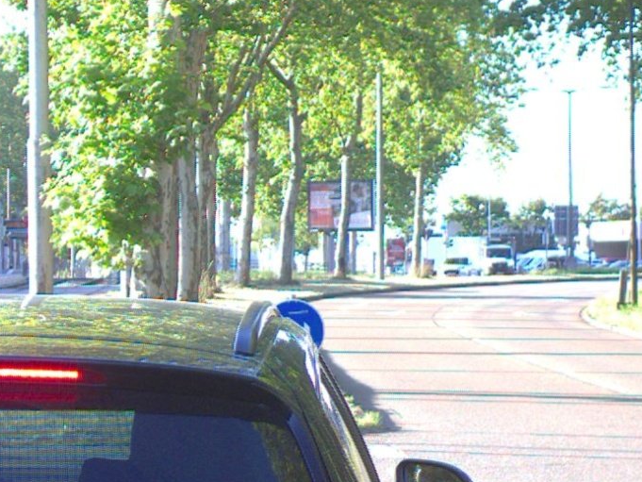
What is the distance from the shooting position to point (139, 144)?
134 feet

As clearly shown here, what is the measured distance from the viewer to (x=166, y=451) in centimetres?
500

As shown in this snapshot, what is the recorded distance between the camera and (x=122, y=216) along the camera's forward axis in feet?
133

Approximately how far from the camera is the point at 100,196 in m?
40.8

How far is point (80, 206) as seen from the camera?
4083 cm

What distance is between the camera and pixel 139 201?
40.8 metres

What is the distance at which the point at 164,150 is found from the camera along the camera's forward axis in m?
40.6
